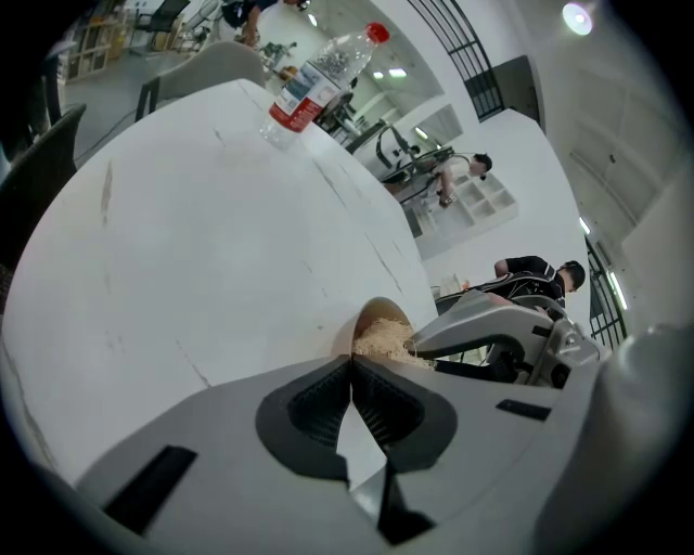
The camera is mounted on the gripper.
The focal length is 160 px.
- What depth would a depth sensor at the camera report for pixel (236, 364) in inches? Leave out the unit.
= 3.5
- Has pixel (405, 159) got more than 40in of space between it and the camera?
= Yes
- Which one is less deep in the scene, pixel (378, 141) or pixel (231, 293)?
= pixel (231, 293)
- Compare the depth of pixel (402, 134) and pixel (277, 144). Which is farther?
= pixel (402, 134)
- Compute the depth of pixel (357, 309) in camera coordinates. Answer in inches. Leave out the unit.
= 7.8
- Between pixel (402, 134) and pixel (357, 309), what's the distance in inches? Leave out the unit.
= 149.2
